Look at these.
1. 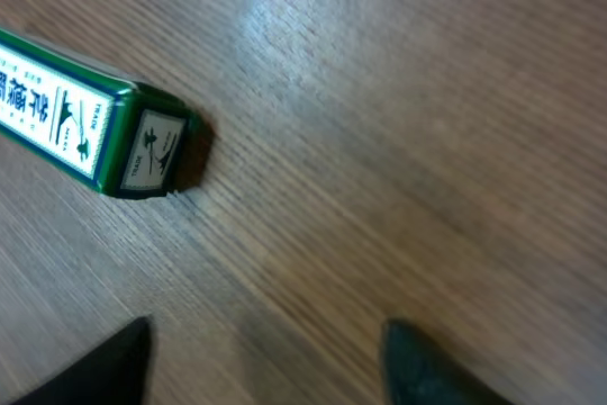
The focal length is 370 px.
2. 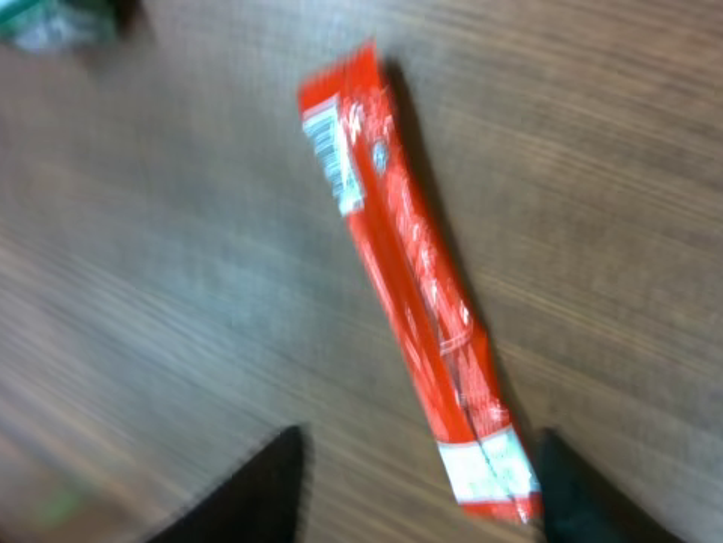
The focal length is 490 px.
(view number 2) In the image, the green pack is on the left.
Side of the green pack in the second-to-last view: left.
